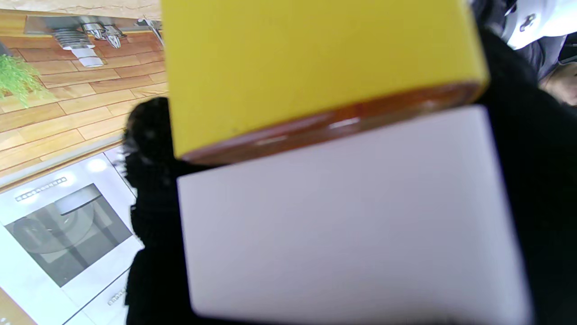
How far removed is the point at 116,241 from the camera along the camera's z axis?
45.1cm

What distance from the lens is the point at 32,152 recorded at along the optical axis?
39.7cm

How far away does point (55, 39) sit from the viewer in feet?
1.59

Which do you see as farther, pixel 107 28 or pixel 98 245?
pixel 107 28

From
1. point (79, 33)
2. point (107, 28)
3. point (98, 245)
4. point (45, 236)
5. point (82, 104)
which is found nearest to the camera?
point (45, 236)

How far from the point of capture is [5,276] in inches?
13.10

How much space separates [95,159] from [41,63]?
199 mm

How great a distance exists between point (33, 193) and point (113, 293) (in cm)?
20.7

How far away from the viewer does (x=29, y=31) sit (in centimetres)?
45.5

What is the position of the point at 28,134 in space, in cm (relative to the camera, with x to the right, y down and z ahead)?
(-43.1, -4.5, 40.1)

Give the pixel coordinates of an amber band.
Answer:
[334, 126]

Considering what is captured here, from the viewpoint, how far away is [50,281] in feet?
1.20

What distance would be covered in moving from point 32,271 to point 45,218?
80mm

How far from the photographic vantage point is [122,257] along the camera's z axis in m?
0.45

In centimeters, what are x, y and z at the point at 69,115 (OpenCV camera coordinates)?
(-40.8, -8.6, 45.3)

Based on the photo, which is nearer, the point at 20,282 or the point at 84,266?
the point at 20,282

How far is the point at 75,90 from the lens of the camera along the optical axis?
0.48 m

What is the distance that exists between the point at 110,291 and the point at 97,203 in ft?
0.51
